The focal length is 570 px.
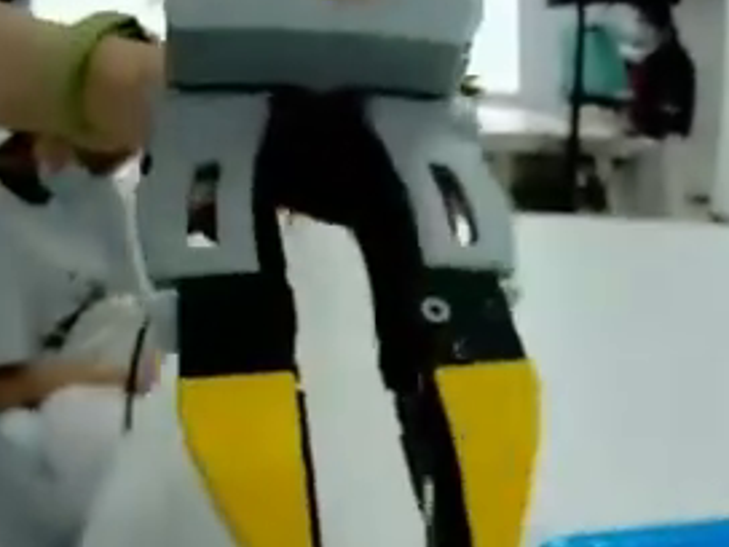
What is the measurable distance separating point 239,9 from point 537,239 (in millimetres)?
541

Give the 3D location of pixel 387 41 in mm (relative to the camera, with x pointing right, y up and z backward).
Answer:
(4, 57, -130)

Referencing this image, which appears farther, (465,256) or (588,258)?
(588,258)

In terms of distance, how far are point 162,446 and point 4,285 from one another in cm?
61.0

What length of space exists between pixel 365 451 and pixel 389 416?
0.108 feet

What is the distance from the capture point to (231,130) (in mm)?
130

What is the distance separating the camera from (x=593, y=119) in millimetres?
2292

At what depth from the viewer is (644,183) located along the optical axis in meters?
2.088

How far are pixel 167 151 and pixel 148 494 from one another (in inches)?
7.73

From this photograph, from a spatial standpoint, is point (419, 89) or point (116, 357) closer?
point (419, 89)

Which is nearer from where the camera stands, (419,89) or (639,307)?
(419,89)

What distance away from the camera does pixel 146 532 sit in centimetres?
22.8

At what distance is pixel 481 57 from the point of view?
3.918 m

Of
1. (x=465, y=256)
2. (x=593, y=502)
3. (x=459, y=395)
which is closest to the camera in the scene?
(x=459, y=395)

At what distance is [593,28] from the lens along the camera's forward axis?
166.9 centimetres

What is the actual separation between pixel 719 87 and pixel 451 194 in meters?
4.649

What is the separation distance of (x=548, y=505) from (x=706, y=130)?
450.9 cm

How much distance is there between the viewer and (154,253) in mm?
107

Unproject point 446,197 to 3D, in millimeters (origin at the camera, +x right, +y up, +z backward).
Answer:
(19, 19, -134)

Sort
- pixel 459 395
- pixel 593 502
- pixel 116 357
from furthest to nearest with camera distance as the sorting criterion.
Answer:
pixel 116 357 → pixel 593 502 → pixel 459 395

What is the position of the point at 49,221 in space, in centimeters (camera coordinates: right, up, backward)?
(-51.0, 11.8, -83.4)

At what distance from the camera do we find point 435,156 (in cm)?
13.6

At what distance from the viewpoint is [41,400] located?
2.312 ft
